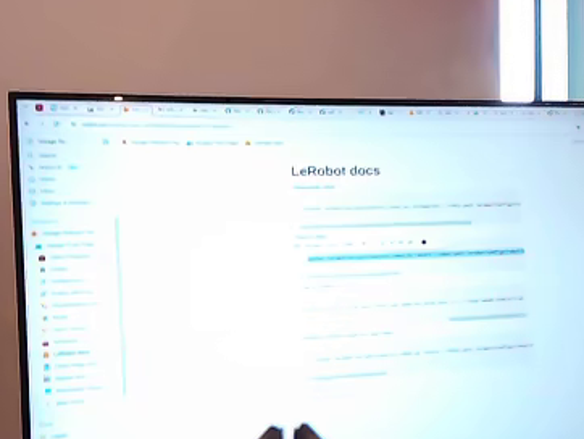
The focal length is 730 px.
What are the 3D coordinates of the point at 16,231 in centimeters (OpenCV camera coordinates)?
(-19.7, 0.9, 52.0)

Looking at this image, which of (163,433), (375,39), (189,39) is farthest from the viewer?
(375,39)

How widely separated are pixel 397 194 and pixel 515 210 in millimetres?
105

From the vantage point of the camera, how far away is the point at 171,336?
534 millimetres

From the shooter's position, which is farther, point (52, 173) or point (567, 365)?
point (567, 365)

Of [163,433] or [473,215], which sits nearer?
[163,433]

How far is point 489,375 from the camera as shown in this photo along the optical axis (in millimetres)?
596

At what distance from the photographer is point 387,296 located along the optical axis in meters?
0.580

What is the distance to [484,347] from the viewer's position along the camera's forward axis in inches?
23.52

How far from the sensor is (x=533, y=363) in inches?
23.91

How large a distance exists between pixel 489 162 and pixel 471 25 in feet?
0.740

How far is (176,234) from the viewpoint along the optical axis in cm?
54.4

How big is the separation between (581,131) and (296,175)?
0.257 m

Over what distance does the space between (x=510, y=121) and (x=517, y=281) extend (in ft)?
0.438

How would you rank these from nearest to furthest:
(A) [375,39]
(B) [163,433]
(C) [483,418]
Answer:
1. (B) [163,433]
2. (C) [483,418]
3. (A) [375,39]

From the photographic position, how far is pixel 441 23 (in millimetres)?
770

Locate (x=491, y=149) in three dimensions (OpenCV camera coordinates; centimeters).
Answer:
(16.4, -5.7, 61.9)

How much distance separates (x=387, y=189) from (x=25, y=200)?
276 millimetres

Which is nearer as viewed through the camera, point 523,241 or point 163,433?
point 163,433

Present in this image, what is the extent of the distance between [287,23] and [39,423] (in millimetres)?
423

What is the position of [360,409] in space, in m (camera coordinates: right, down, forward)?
(0.054, 0.150, 0.564)

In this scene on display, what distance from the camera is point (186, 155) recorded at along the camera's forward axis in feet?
1.811

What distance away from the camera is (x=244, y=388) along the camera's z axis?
54.3 cm
